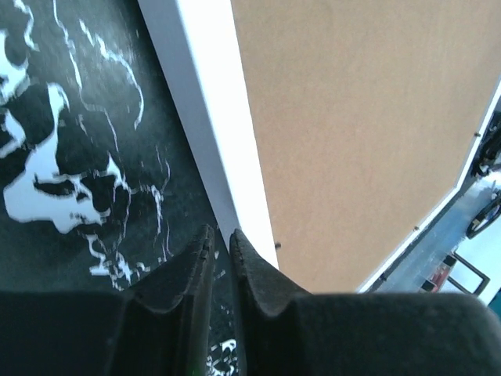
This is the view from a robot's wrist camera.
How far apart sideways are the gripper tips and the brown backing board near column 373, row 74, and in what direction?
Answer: 82 mm to the right
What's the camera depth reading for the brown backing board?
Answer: about 181 mm
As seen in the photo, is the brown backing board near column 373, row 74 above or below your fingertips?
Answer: above
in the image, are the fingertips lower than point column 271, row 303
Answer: no
